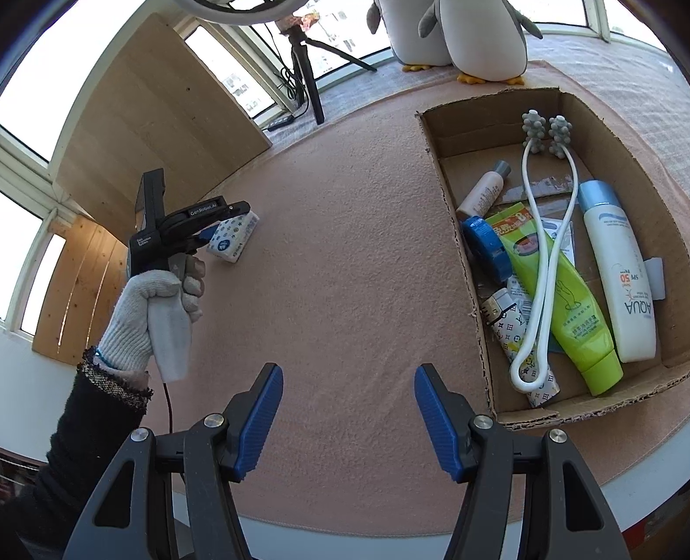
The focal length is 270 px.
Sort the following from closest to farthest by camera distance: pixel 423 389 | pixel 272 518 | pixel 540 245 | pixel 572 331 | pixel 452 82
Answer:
1. pixel 423 389
2. pixel 572 331
3. pixel 540 245
4. pixel 272 518
5. pixel 452 82

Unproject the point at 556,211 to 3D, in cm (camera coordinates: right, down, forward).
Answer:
(18.1, -6.2, 17.3)

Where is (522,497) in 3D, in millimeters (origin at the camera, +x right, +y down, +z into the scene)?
(124, 149, 109)

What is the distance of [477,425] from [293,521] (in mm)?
225

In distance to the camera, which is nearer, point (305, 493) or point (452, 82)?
point (305, 493)

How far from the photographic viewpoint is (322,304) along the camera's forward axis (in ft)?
0.83

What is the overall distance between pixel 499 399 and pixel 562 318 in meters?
0.07

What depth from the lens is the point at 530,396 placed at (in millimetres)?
130

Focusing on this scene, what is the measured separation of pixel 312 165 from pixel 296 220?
0.10 metres

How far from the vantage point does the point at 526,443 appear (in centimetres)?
6.0

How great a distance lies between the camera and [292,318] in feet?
0.87

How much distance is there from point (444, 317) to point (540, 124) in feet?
0.66

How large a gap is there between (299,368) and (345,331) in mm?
57

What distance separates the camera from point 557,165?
18.3 centimetres

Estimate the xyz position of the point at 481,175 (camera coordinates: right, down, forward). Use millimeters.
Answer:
(129, -102, 221)

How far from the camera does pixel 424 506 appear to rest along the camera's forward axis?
0.453 ft

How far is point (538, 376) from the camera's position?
114 millimetres

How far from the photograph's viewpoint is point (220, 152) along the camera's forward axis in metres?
0.46

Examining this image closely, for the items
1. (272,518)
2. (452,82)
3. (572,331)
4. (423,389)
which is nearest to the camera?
(423,389)

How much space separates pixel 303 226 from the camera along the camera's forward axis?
314mm

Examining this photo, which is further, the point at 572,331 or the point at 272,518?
the point at 272,518

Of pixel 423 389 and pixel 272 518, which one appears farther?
pixel 272 518
